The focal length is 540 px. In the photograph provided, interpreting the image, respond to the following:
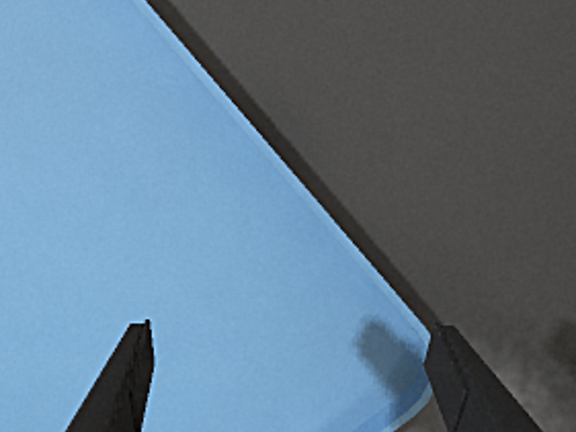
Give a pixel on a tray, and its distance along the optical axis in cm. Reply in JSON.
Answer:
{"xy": [33, 209], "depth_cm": 19.4}

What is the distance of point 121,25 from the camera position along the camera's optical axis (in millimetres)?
187

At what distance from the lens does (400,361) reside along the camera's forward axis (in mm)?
209

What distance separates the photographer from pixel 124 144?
19.2 centimetres

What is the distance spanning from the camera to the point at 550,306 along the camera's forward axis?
21.2 cm

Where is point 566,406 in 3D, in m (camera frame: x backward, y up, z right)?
(-0.219, -0.076, 0.110)

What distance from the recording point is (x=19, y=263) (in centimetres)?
19.6

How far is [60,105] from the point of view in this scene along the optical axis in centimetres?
18.9

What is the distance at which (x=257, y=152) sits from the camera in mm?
195

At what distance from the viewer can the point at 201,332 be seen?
20.4cm

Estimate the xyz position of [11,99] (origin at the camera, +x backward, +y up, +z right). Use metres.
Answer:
(-0.188, 0.041, -0.098)
